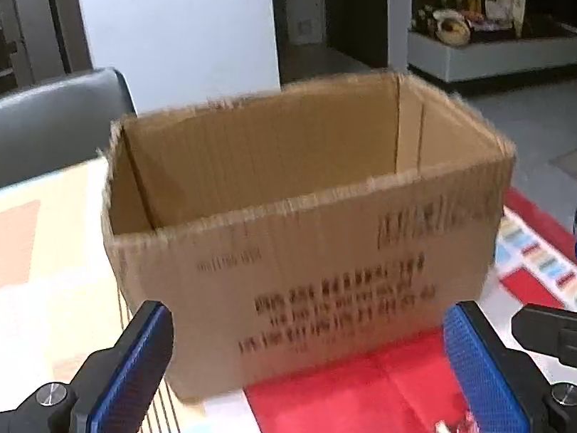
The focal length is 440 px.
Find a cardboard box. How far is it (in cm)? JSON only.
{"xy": [311, 223], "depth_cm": 21.2}
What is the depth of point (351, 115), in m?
0.354
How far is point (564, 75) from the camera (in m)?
2.762
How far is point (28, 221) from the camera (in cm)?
46.5
